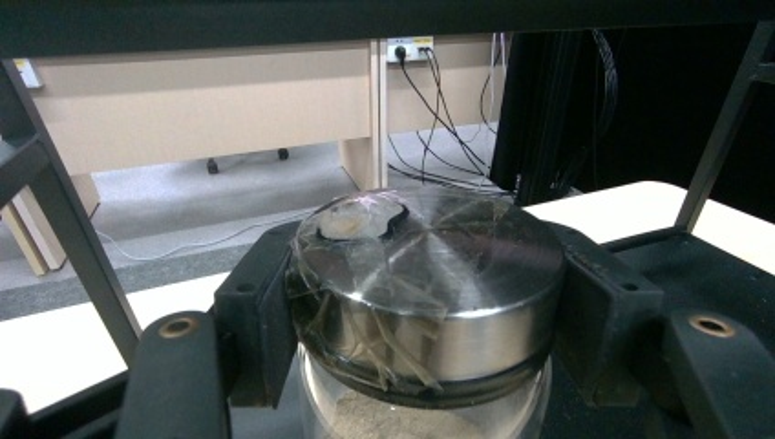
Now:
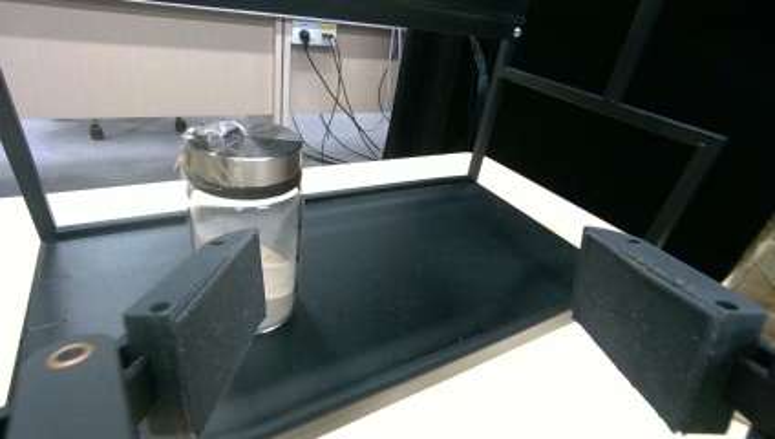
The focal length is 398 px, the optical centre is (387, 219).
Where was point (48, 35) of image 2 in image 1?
[170, 86]
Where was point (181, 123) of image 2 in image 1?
[284, 151]
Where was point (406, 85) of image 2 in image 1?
[515, 91]
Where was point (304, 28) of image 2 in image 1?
[399, 44]
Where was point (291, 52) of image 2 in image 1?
[387, 70]
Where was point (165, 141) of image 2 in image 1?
[270, 170]
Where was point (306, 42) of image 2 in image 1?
[402, 59]
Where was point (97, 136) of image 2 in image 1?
[213, 170]
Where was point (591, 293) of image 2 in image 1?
on the gripper
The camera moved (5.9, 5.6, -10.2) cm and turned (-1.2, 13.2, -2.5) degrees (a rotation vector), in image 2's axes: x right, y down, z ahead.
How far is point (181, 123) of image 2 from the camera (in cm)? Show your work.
In image 1: (284, 151)
Lens distortion: small
Corrected for the turn = (284, 151) rotated by (1.2, -13.2, 2.5) degrees = (181, 129)
Parallax in y = 129 - 123 = 6 px, too small to triangulate
Depth ≈ 209.6 cm
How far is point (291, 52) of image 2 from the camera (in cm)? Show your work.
In image 1: (387, 70)
Lens distortion: small
Corrected for the turn = (387, 70) rotated by (1.2, -13.2, 2.5) degrees = (300, 55)
Parallax in x = 300 - 291 = 9 px, too small to triangulate
Depth ≈ 146.2 cm
